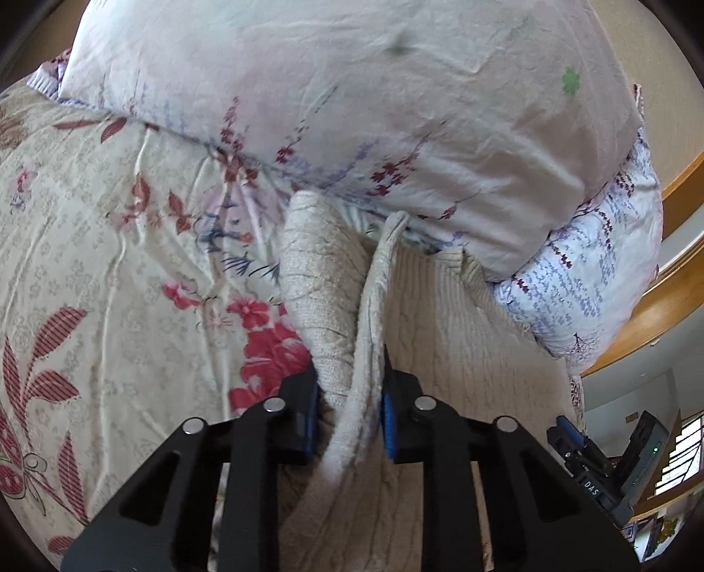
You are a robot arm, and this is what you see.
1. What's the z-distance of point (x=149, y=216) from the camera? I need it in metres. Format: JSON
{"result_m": 0.110}
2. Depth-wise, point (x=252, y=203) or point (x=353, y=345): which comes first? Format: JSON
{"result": "point (x=353, y=345)"}
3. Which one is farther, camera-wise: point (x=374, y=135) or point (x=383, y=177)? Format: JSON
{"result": "point (x=383, y=177)"}
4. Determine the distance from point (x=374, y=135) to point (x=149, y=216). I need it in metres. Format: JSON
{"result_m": 0.131}
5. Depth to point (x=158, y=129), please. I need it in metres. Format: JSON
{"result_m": 0.130}
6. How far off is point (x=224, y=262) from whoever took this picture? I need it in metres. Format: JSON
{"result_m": 0.128}
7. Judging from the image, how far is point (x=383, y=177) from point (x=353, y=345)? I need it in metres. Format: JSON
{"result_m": 0.112}
